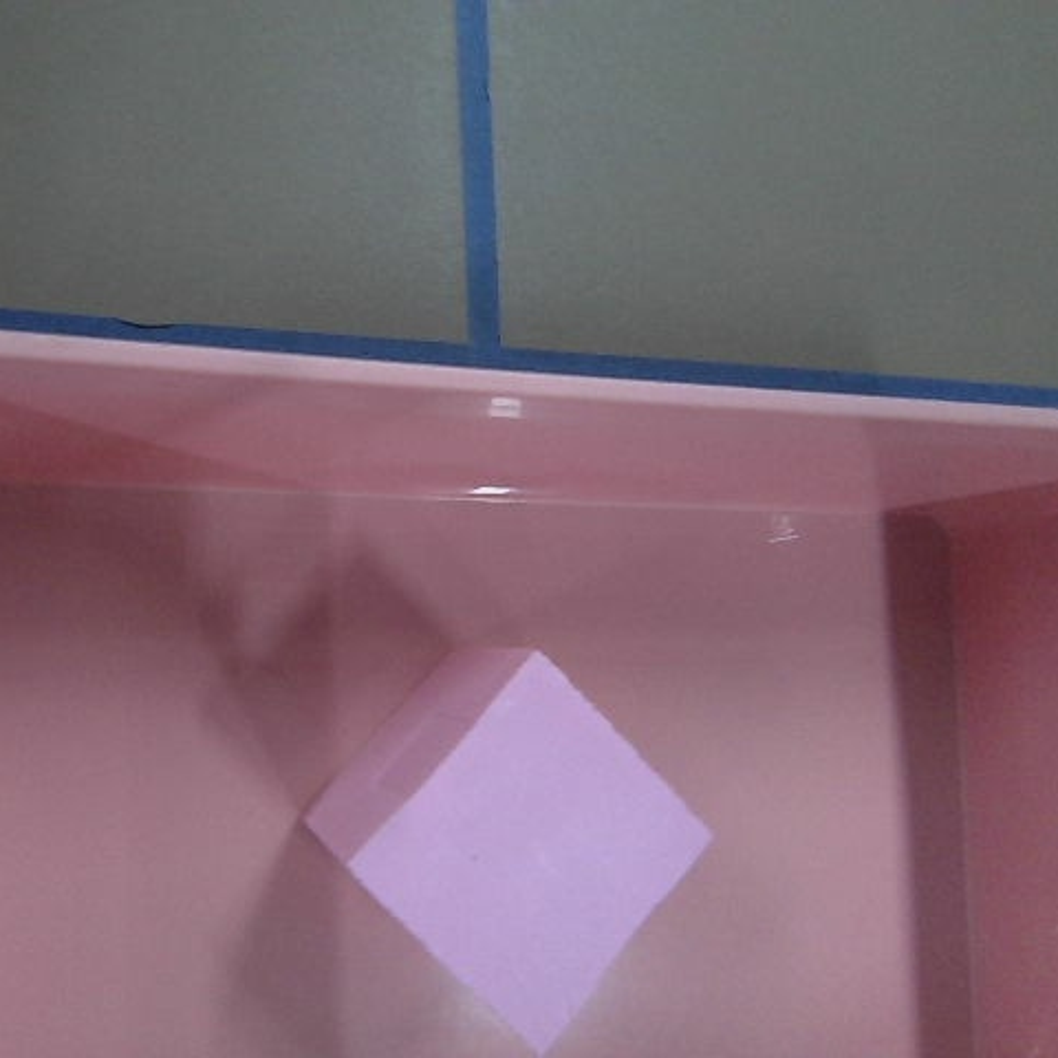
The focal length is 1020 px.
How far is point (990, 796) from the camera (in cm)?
32.4
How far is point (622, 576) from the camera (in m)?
0.30
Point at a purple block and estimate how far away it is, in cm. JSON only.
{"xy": [499, 816], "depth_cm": 22.7}
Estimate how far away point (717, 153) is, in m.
0.33
